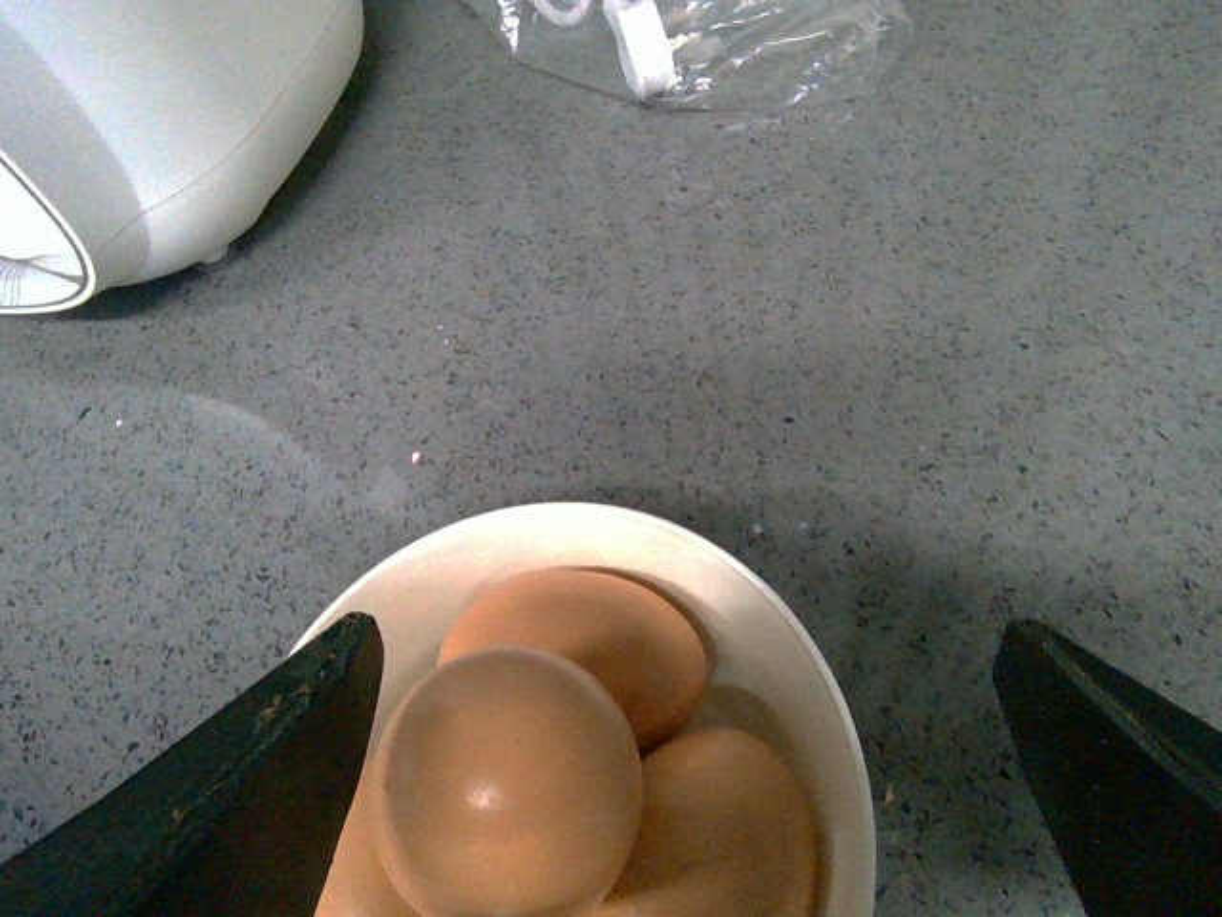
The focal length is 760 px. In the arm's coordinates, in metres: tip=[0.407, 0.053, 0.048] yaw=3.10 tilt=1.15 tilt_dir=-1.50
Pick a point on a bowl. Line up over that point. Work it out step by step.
Bowl: pixel (774, 688)
Where the gripper would land: (716, 743)
Offset right in the image ≈ 0.012 m
Offset up in the image ≈ 0.010 m
Image right, in the arm's axes = (cos(yaw), sin(yaw)) = (cos(3.10), sin(3.10)) = (-0.999, 0.042)
Image up, in the arm's axes = (-sin(yaw), cos(yaw)) = (-0.042, -0.999)
Move = offset right * image right + offset up * image up = 0.012 * (-0.999, 0.042) + 0.010 * (-0.042, -0.999) = (-0.012, -0.009) m
New position = tip + move = (0.407, 0.053) + (-0.012, -0.009) = (0.395, 0.044) m
Length of the move = sqrt((-0.012)^2 + (-0.009)^2) = 0.015 m
Lined up before moving (within 0.02 m)? 0.015 < 0.02, so yes
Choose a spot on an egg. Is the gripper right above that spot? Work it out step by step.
Egg: pixel (600, 619)
Where the gripper would land: (716, 743)
Offset right in the image ≈ -0.021 m
Offset up in the image ≈ 0.024 m
Image right, in the arm's axes = (cos(yaw), sin(yaw)) = (cos(3.10), sin(3.10)) = (-0.999, 0.042)
Image up, in the arm's axes = (-sin(yaw), cos(yaw)) = (-0.042, -0.999)
Move = offset right * image right + offset up * image up = -0.021 * (-0.999, 0.042) + 0.024 * (-0.042, -0.999) = (0.020, -0.025) m
New position = tip + move = (0.407, 0.053) + (0.020, -0.025) = (0.427, 0.028) m
Length of the move = sqrt(0.020^2 + (-0.025)^2) = 0.032 m
Lined up (within 0.02 m)? 0.032 >= 0.02, so no
